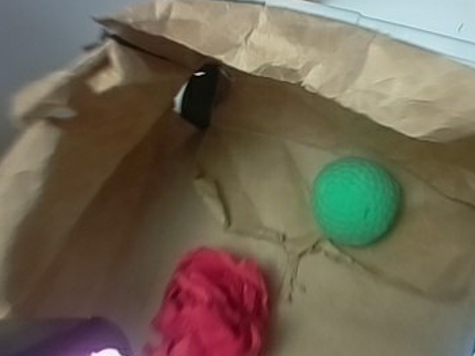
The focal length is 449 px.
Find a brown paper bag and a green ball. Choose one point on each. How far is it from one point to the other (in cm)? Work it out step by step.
Brown paper bag: at (324, 78), depth ~ 12.0 cm
Green ball: at (356, 199), depth ~ 18.8 cm
Difference across the image ~ 3.8 cm
Depth difference = 18.8 - 12.0 = 6.8 cm
Straight-line distance = sqrt(difference across the image**2 + depth difference**2) = sqrt(3.8**2 + 6.8**2) = 7.8 cm
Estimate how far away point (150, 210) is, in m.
0.220
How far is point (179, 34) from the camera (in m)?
0.116
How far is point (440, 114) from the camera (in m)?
0.122
